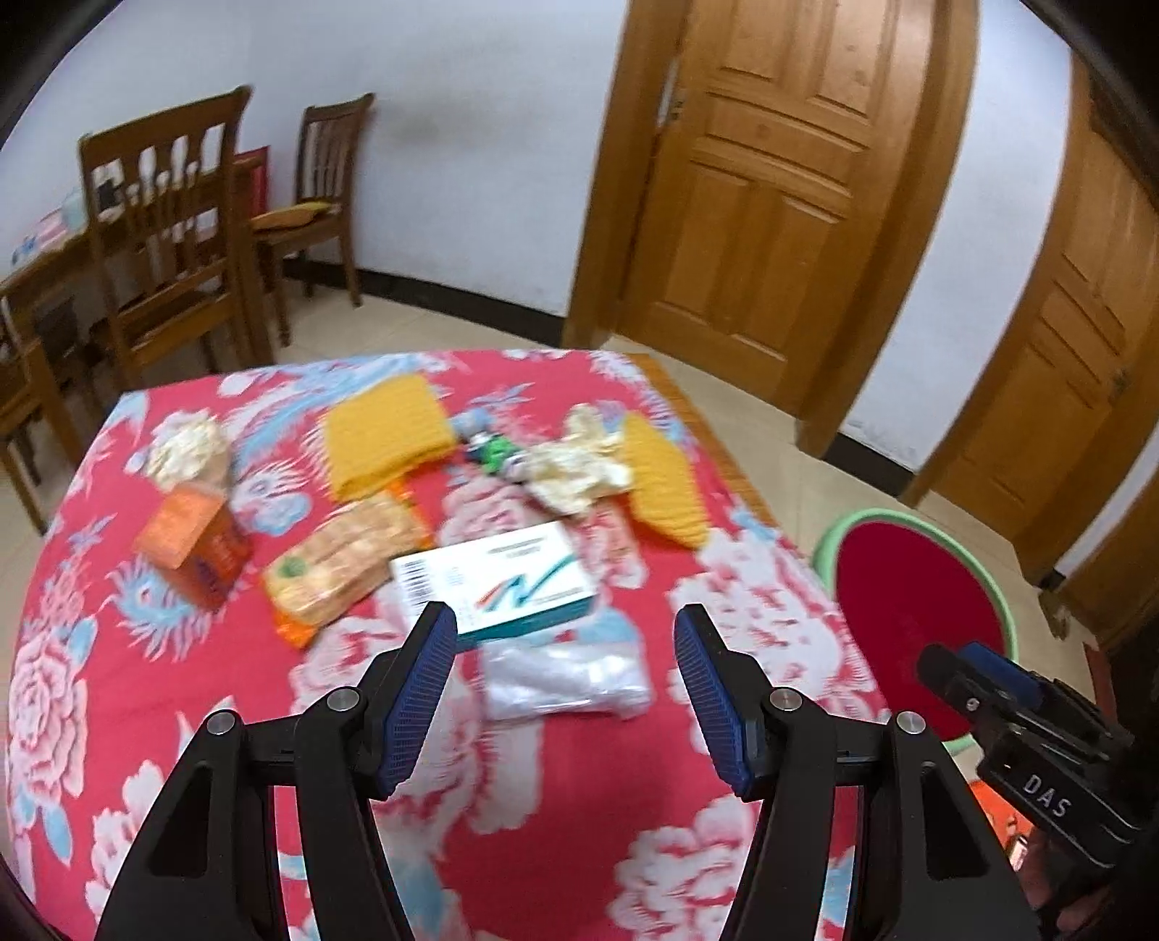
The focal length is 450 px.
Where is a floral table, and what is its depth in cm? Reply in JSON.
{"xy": [565, 855], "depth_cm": 13.9}
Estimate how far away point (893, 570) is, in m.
0.393
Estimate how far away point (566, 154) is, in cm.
107.0
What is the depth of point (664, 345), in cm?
161.0
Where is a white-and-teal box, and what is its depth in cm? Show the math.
Location: (500, 580)
Edges: (402, 610), (584, 567)
Size in the image = √((584 − 402)² + (610 − 567)²) = 187 px
Actual size ≈ 9.0 cm
Depth = focal length × actual size ÷ size in the image = 450 × 9.0 ÷ 187 = 21.7 cm
